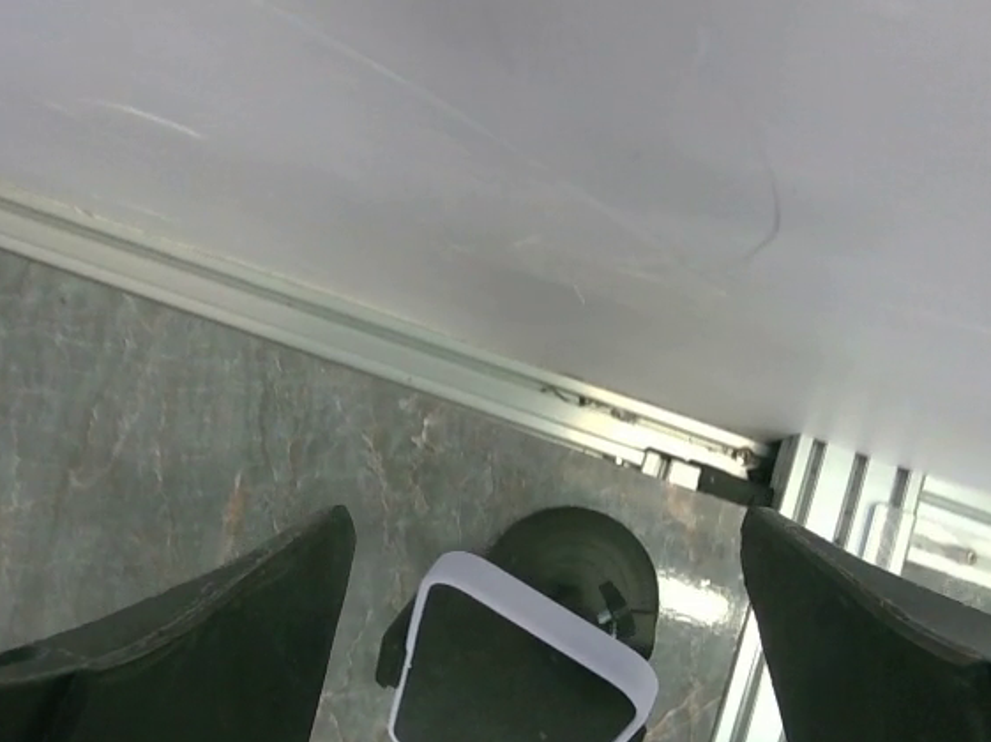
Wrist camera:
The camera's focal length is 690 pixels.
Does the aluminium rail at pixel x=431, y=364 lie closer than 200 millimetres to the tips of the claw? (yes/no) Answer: No
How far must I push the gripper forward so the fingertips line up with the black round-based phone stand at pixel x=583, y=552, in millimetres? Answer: 138 millimetres
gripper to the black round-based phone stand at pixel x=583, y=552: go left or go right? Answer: Right
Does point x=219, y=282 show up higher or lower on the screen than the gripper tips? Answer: Higher
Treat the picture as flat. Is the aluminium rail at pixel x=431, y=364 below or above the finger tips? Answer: Above
